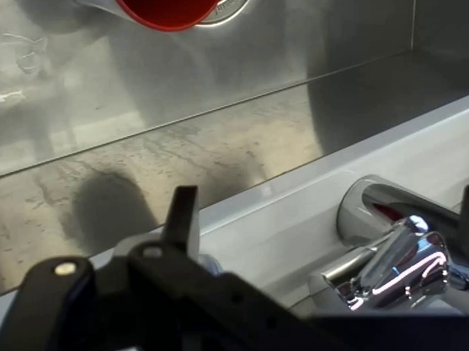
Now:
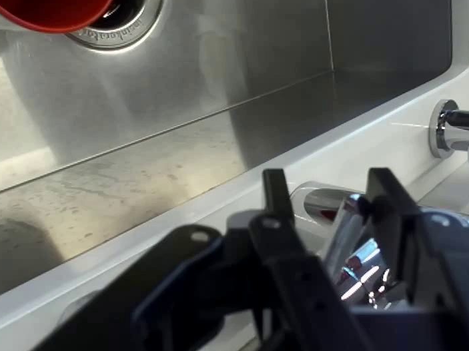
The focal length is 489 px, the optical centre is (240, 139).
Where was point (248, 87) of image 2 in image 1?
[326, 62]
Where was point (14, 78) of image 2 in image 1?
[124, 48]
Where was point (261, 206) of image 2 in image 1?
[325, 196]
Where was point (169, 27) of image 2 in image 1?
[260, 4]
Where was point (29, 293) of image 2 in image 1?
hidden
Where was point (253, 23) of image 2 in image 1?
[339, 0]
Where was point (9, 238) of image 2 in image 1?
[118, 193]
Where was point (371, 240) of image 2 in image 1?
[418, 243]
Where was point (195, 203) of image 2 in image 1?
[271, 185]
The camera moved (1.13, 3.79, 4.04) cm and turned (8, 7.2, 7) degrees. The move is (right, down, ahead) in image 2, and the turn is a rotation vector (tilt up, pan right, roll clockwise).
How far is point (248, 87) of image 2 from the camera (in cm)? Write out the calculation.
Match in image 1: (326, 62)
Lens distortion: small
With the camera's turn undone = (326, 62) rotated by (-8, -7.2, -7) degrees = (257, 125)
Parallax in y = 125 - 87 = 38 px
Pixels from centre = 125 - 139 = -14 px
Depth = (focal length * move down - pixels from centre * move ahead) / parallax = (489 * 3.79 - (-14) * 4.04) / 38 = (1853.31 - (-56.56)) / 38 = 1909.87 / 38 = 50.3 cm
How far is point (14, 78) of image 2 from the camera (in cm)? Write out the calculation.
Match in image 1: (124, 48)
Lens distortion: small
With the camera's turn undone = (124, 48) rotated by (-8, -7.2, -7) degrees = (53, 134)
Parallax in y = 134 - 78 = 56 px
Pixels from centre = 134 - 139 = -5 px
Depth = (focal length * move down - pixels from centre * move ahead) / parallax = (489 * 3.79 - (-5) * 4.04) / 56 = (1853.31 - (-20.2)) / 56 = 1873.51 / 56 = 33.5 cm
